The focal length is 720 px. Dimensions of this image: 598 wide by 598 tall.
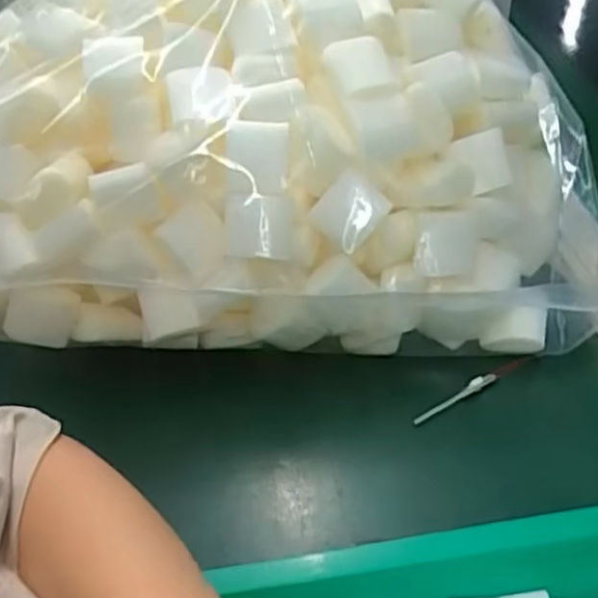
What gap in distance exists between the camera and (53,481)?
11.08 inches

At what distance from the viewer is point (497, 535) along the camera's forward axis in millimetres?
314

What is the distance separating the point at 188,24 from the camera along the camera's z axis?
389 millimetres

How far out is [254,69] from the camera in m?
0.388

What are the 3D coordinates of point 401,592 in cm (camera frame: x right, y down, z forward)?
(4.5, 13.0, 30.9)

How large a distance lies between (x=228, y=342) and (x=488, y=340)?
15.4 cm

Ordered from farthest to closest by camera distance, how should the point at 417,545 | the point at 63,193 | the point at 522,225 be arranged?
the point at 522,225, the point at 63,193, the point at 417,545

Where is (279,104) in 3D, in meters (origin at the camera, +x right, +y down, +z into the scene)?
(-0.011, -0.099, 0.381)

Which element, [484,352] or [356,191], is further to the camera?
[484,352]

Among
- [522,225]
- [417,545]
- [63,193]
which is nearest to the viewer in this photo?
[417,545]

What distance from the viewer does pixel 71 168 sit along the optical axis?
0.374m

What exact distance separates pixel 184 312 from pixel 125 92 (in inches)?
4.70

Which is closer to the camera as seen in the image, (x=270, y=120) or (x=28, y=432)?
(x=28, y=432)

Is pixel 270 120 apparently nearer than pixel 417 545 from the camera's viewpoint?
No

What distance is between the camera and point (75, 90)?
0.384m

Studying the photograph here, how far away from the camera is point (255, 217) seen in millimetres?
385

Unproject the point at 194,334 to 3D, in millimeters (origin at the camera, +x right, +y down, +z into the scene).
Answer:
(-60, 21, 407)

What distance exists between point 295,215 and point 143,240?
3.28 inches

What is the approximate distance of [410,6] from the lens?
45.1cm

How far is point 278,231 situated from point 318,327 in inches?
2.41

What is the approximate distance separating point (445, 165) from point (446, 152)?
0.047ft

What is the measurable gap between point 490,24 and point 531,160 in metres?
0.088

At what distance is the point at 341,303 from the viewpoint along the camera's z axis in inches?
15.11
